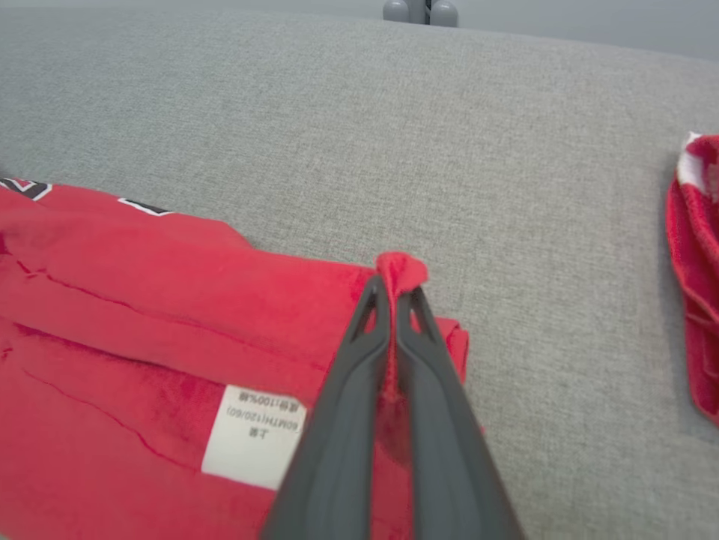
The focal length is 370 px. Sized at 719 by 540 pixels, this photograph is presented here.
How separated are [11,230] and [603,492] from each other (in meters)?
0.26

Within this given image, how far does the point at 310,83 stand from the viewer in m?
0.24

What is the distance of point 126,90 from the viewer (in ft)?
0.85

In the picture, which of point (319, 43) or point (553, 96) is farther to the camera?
point (319, 43)

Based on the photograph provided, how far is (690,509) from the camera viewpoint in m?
0.11

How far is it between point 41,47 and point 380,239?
0.36 m

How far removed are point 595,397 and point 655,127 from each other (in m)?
0.17

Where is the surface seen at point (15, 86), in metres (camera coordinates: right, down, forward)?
(-0.256, -0.137, 0.284)

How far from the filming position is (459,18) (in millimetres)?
520

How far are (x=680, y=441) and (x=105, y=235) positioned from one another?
234 mm

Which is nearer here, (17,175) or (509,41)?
(17,175)

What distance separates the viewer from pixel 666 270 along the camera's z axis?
14.8cm

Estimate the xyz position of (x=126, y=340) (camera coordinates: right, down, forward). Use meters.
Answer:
(-0.083, 0.025, 0.138)

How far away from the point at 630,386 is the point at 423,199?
0.388ft

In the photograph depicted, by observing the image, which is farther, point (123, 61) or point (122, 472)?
point (123, 61)

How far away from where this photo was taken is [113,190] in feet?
0.68

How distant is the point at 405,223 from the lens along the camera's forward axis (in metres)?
0.17

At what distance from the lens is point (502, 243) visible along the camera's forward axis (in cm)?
16.3

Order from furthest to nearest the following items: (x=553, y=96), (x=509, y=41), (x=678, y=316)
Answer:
(x=509, y=41) > (x=553, y=96) > (x=678, y=316)

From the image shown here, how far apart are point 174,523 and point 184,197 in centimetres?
14.6

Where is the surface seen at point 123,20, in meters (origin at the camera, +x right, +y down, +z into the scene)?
(-0.206, -0.217, 0.329)

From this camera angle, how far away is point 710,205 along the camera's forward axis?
145mm

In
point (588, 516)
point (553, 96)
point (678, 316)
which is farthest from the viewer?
point (553, 96)
